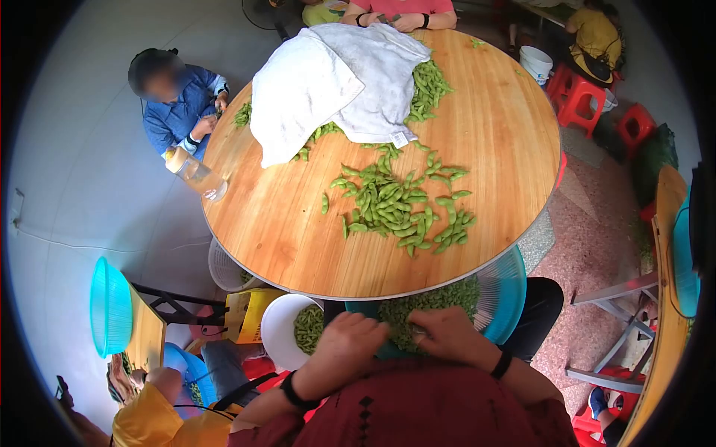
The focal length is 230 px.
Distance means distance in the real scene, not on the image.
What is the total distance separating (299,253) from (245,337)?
0.65 m

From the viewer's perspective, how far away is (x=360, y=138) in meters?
0.47

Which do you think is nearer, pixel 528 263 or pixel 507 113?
pixel 507 113

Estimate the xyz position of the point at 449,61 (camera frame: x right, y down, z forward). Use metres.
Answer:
(0.297, -0.508, 0.563)

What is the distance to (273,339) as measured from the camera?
751 mm

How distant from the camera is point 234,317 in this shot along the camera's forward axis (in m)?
0.85

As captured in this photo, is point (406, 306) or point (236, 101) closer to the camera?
point (406, 306)

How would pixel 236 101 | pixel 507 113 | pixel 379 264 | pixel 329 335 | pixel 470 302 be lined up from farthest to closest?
pixel 236 101 → pixel 470 302 → pixel 507 113 → pixel 379 264 → pixel 329 335

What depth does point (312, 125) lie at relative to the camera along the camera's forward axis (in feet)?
1.60

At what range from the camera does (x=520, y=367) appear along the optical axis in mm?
230

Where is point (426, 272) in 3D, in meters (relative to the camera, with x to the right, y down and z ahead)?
(0.114, 0.086, 0.357)

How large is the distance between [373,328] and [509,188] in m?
0.35

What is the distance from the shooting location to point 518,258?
39.4cm

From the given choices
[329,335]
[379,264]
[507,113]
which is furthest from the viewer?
[507,113]

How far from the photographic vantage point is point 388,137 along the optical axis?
1.516 feet

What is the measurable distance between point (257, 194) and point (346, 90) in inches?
12.34

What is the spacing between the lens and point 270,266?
427mm

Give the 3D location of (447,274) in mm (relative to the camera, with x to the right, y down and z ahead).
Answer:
(147, 90, 345)

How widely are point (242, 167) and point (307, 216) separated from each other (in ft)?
0.92

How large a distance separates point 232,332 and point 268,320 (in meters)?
0.24

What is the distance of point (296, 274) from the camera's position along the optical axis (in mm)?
407

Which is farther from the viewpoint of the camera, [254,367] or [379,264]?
[254,367]

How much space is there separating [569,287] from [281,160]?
1449 mm
